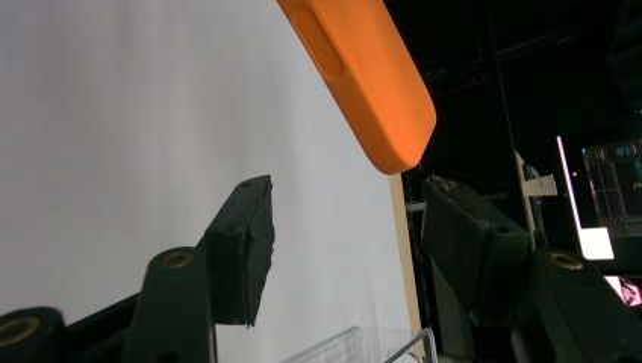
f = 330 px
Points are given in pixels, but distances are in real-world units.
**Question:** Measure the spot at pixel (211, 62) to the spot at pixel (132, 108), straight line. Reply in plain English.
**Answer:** The direct distance between the spot at pixel (211, 62) and the spot at pixel (132, 108) works out to 73 mm.

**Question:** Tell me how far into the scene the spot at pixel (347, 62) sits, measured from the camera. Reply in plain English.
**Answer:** In camera coordinates, the spot at pixel (347, 62) has a depth of 104 mm.

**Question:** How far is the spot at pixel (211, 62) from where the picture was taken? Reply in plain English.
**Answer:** The depth of the spot at pixel (211, 62) is 236 mm.

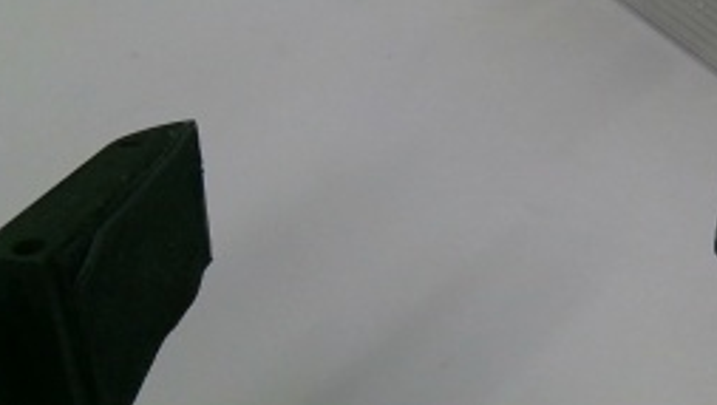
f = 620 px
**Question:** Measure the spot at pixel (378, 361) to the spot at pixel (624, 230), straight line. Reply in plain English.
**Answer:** The direct distance between the spot at pixel (378, 361) and the spot at pixel (624, 230) works out to 120 mm.

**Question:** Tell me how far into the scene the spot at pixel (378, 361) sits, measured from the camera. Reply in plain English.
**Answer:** In camera coordinates, the spot at pixel (378, 361) has a depth of 217 mm.

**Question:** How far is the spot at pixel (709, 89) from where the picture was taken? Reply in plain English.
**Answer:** The depth of the spot at pixel (709, 89) is 306 mm.

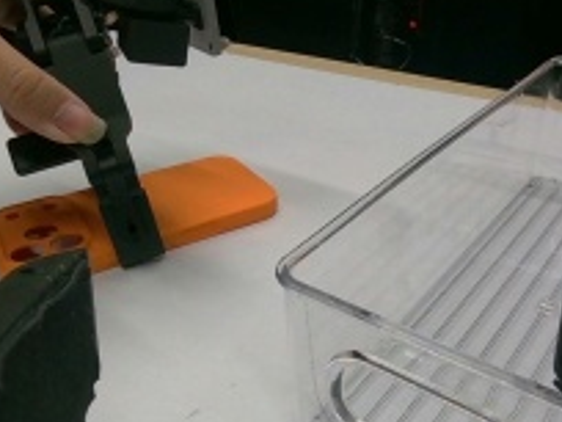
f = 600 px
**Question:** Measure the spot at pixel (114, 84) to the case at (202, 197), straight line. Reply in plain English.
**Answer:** The direct distance between the spot at pixel (114, 84) and the case at (202, 197) works out to 99 mm.

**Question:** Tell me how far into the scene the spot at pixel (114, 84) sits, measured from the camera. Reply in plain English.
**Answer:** In camera coordinates, the spot at pixel (114, 84) has a depth of 257 mm.

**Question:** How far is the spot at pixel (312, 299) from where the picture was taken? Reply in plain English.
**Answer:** The depth of the spot at pixel (312, 299) is 155 mm.

